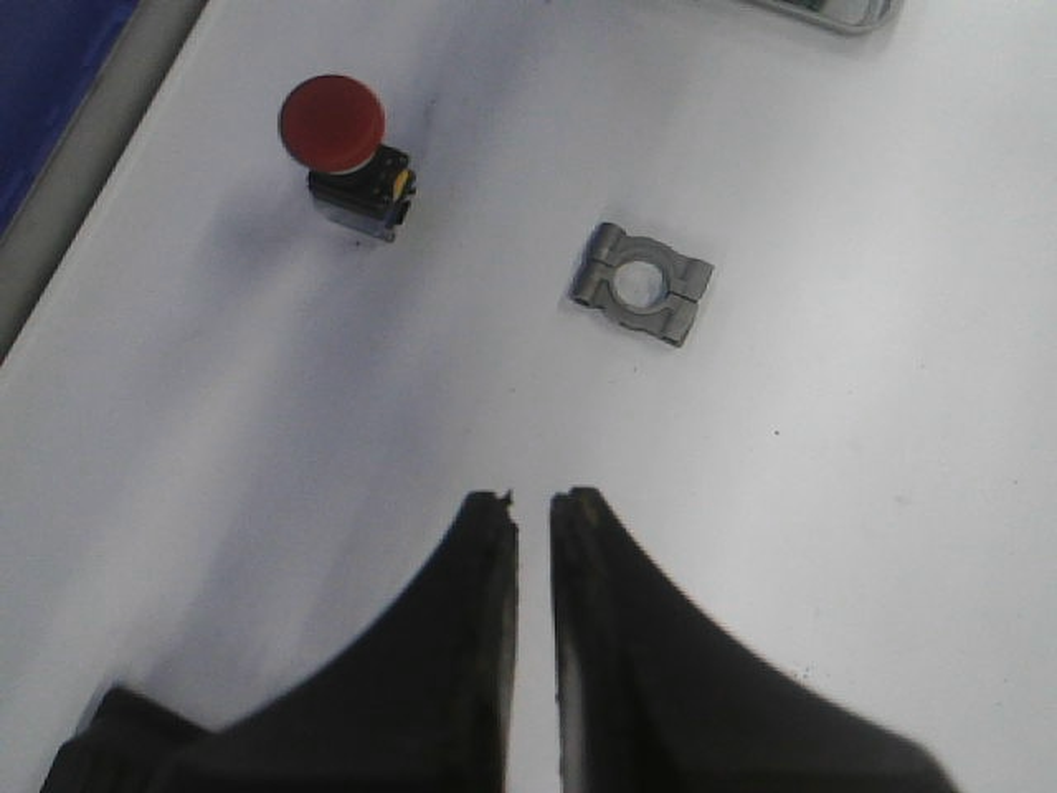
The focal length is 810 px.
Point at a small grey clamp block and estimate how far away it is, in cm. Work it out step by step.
Location: (669, 318)
Endpoints: (584, 261), (696, 306)
Span in the image = sqrt((696 - 584)^2 + (306 - 261)^2) = 121 px
True span ≈ 5.2 cm
Depth = focal length * true span / span in the image = 810 * 5.2 / 121 = 34.8 cm
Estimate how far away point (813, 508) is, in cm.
33.7
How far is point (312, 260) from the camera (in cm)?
36.5
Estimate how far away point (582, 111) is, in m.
0.380
